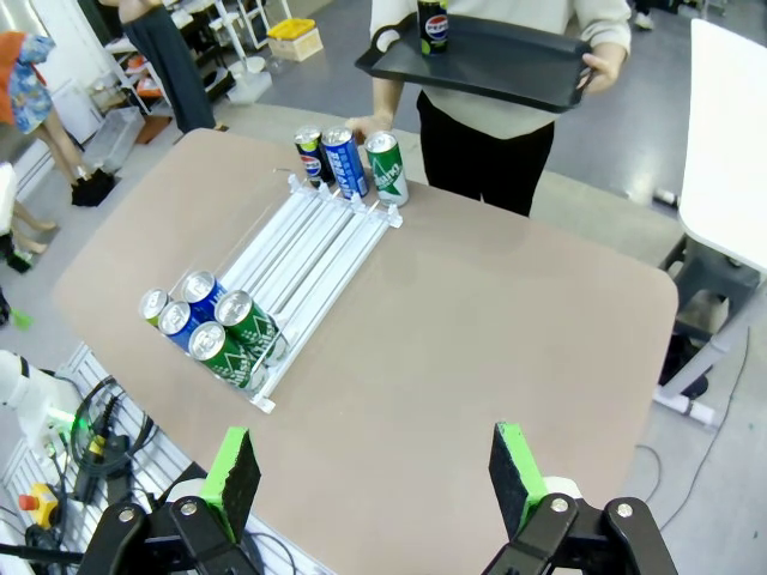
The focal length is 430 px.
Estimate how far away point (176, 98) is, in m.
2.128
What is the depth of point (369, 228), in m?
0.718
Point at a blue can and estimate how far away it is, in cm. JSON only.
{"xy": [339, 143], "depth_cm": 66.4}
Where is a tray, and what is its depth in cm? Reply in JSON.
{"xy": [499, 60], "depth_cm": 58.9}
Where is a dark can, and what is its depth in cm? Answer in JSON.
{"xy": [309, 134], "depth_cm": 71.7}
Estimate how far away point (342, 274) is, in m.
0.679
